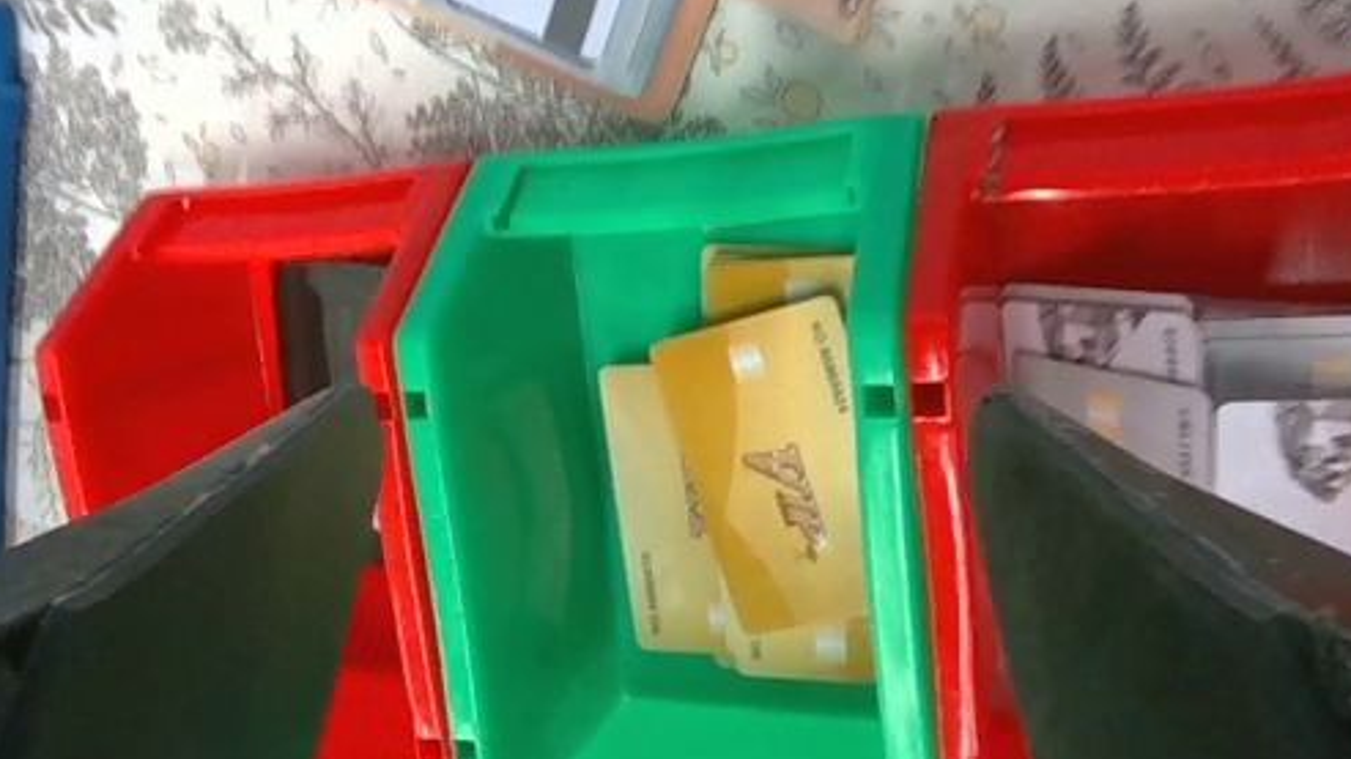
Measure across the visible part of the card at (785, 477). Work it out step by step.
Real span ≈ 8.6 cm
Opposite edges: (740, 318), (827, 623)
Span in pixels = √((827 − 740)² + (623 − 318)²) = 317 px
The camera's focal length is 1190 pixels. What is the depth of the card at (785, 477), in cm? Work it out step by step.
Depth = focal length × real span / span in pixels = 1190 × 8.6 / 317 = 32.3 cm
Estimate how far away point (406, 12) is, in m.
0.358
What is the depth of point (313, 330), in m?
0.371
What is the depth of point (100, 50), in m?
0.406
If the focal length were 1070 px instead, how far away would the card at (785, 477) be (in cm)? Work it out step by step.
Depth = focal length × real span / span in pixels = 1070 × 8.6 / 317 = 29.0 cm
